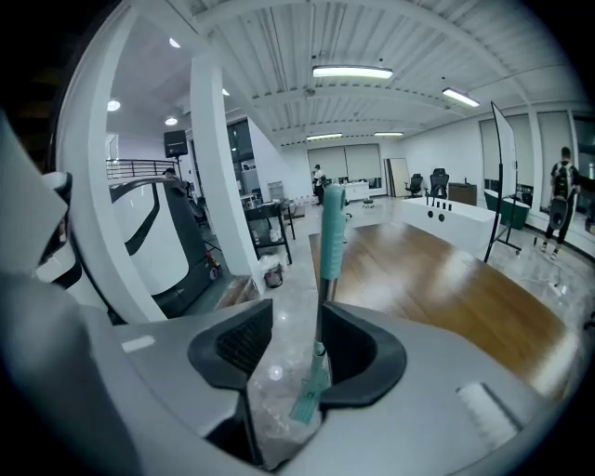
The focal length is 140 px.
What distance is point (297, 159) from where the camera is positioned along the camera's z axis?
5.642m

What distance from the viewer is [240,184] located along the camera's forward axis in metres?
6.541

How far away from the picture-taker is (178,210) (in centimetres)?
96.9

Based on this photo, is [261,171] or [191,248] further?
[261,171]

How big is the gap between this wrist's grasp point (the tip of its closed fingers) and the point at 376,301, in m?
0.304

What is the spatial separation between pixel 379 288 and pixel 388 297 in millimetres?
38

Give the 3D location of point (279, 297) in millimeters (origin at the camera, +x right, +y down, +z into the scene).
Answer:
(-202, 688, 1373)

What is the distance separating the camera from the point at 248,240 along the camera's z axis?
135.5 centimetres

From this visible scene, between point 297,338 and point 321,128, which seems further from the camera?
point 321,128

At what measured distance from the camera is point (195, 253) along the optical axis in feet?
3.531

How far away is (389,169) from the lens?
16.129 feet

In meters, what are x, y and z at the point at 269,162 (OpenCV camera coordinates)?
(-1.316, -3.063, 5.805)

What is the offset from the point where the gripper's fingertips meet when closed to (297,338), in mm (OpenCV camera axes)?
(1, 766, 804)

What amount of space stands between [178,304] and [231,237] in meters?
0.696

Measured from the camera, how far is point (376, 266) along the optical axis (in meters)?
0.428

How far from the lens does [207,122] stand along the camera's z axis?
2.824ft

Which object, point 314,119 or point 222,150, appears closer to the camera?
point 222,150

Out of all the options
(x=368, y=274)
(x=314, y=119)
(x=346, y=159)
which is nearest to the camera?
(x=368, y=274)

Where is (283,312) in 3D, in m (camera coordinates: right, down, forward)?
(-0.143, 0.748, 1.170)

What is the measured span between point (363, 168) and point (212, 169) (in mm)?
5774

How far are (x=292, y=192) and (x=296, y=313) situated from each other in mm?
5578

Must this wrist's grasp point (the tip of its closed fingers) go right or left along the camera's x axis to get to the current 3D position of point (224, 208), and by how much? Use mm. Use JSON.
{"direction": "left", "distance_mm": 624}

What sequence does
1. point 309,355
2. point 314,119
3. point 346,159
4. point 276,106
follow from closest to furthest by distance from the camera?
1. point 309,355
2. point 276,106
3. point 314,119
4. point 346,159

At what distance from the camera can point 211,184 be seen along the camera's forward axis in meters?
1.040

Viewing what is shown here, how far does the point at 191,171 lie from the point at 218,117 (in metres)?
6.762

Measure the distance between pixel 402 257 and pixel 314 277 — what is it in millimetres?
1246

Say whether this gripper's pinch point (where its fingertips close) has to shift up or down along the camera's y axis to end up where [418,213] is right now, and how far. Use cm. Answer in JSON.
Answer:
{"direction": "up", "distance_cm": 32.6}
